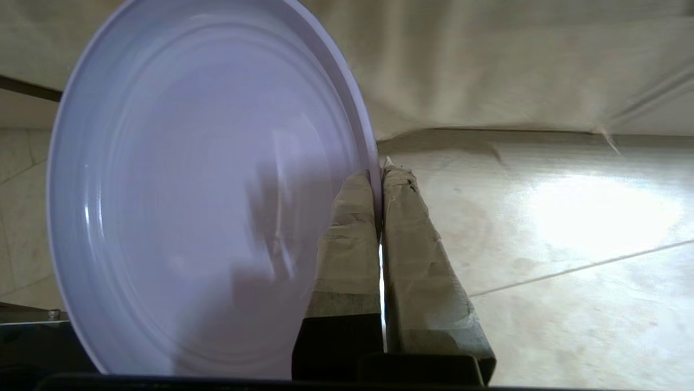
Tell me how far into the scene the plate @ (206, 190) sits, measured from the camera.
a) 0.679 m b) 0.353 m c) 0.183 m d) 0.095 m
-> c
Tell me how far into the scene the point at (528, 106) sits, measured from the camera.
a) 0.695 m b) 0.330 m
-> b
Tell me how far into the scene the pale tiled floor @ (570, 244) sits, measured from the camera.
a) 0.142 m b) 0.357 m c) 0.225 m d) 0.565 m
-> d
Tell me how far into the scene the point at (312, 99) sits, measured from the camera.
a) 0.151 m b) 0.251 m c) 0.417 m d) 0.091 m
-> a
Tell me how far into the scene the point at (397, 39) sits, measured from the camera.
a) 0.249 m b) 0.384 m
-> a
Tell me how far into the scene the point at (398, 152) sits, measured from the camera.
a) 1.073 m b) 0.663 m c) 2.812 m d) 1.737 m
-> b
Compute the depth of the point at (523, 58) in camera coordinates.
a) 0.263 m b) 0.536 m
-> a
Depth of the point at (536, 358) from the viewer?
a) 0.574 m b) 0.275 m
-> a
